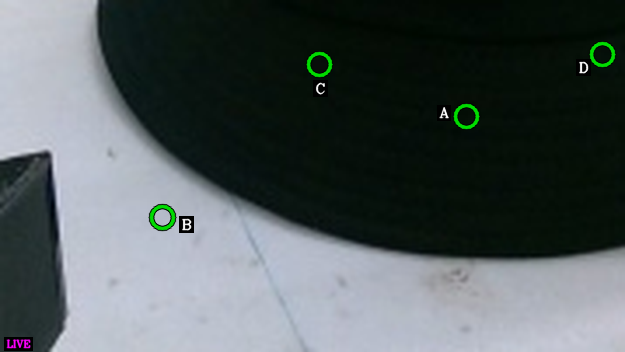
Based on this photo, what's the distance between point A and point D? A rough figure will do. roughly 5 cm
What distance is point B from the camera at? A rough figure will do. roughly 24 cm
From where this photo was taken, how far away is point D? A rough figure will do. roughly 25 cm
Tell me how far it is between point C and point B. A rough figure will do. roughly 7 cm
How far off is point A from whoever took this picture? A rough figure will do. roughly 24 cm
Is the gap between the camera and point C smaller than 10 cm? no
